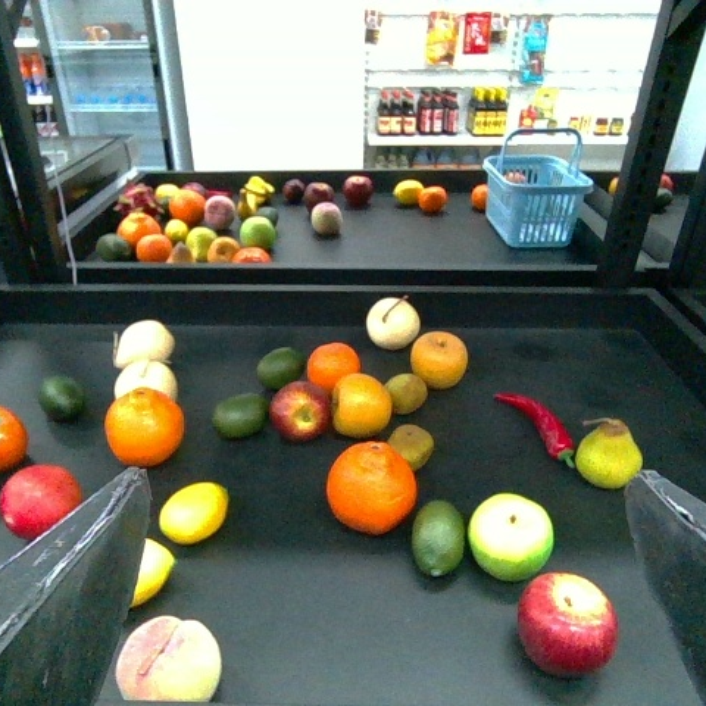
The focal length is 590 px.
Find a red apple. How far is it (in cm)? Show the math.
Position in the image: (568, 622)
Opposite edges: (568, 572), (568, 677)
Size in the image = 677 − 572 = 105 px
True size ≈ 8.4 cm
Depth = focal length × true size ÷ size in the image = 590 × 8.4 ÷ 105 = 47.2 cm
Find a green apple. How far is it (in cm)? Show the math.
Position in the image: (511, 537)
Opposite edges: (490, 575), (528, 499)
Size in the image = √((528 − 490)² + (575 − 499)²) = 85 px
True size ≈ 8.7 cm
Depth = focal length × true size ÷ size in the image = 590 × 8.7 ÷ 85 = 60.4 cm
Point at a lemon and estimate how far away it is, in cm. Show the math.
Position in the image: (193, 512)
Opposite edges: (168, 539), (221, 486)
Size in the image = √((221 − 168)² + (539 − 486)²) = 75 px
True size ≈ 7.8 cm
Depth = focal length × true size ÷ size in the image = 590 × 7.8 ÷ 75 = 61.4 cm
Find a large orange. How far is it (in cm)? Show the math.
Position in the image: (369, 487)
Opposite edges: (338, 455), (403, 521)
Size in the image = √((403 − 338)² + (521 − 455)²) = 93 px
True size ≈ 10.0 cm
Depth = focal length × true size ÷ size in the image = 590 × 10.0 ÷ 93 = 63.4 cm
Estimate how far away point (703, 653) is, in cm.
8.4
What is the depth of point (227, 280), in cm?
116.8
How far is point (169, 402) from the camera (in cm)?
74.6
